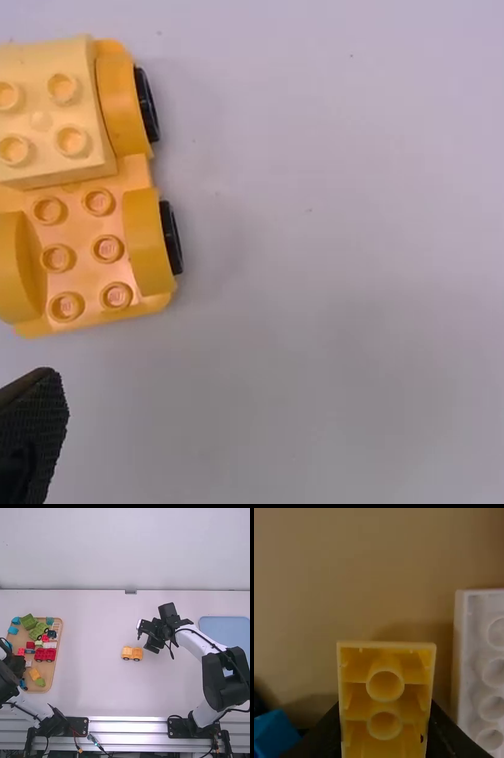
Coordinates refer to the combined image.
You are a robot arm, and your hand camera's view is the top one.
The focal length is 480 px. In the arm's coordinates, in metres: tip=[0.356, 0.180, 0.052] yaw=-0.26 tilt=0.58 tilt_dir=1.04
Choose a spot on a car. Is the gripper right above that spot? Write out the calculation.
Car: at (71, 181)
Spot straight below the gripper: (252, 332)
Offset right in the picture ≈ -0.060 m
Offset up in the picture ≈ 0.052 m
Picture right, in the arm's axes = (cos(yaw), sin(yaw)) = (cos(-0.26), sin(-0.26)) = (0.966, -0.257)
Picture up, in the arm's axes = (-sin(yaw), cos(yaw)) = (0.257, 0.966)
Move = offset right × picture right + offset up × picture up = -0.060 × (0.966, -0.257) + 0.052 × (0.257, 0.966) = (-0.045, 0.066) m
Target = tip + move = (0.356, 0.180) + (-0.045, 0.066) = (0.311, 0.246) m
Length of the move = √((-0.045)² + 0.066²) = 0.080 m
Lined up (within 0.02 m)? 0.080 ≥ 0.02, so no
